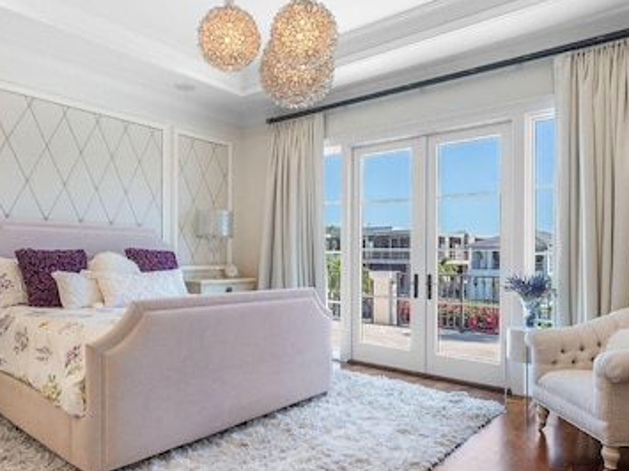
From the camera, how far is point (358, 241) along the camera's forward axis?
4.82m

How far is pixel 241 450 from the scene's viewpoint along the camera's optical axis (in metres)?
2.48

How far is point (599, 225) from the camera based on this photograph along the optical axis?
345 centimetres

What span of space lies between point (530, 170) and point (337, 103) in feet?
6.11

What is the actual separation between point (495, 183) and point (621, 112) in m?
0.95

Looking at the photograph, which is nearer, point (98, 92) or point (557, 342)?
point (557, 342)

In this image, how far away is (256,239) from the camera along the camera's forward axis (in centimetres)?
550

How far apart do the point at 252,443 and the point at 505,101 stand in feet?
10.4

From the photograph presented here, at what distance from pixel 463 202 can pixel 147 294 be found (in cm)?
269

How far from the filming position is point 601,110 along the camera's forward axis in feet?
11.5

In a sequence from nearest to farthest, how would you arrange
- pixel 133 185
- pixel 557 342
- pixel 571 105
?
pixel 557 342, pixel 571 105, pixel 133 185

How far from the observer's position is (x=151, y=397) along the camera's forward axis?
223cm

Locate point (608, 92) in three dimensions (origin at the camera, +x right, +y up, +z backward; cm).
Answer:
(193, 94, -349)

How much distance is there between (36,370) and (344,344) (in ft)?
9.87

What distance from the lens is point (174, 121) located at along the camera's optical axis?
16.1 feet

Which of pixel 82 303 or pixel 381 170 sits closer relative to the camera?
pixel 82 303

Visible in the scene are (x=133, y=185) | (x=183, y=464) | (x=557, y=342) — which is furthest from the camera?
(x=133, y=185)

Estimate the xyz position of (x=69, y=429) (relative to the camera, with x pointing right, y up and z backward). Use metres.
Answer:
(-1.15, -0.91, -2.11)

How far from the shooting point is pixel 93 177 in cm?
416

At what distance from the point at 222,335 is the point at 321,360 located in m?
1.01

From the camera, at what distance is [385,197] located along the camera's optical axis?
4.68m

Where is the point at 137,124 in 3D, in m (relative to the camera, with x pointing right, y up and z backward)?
(-1.72, 1.06, -4.54)
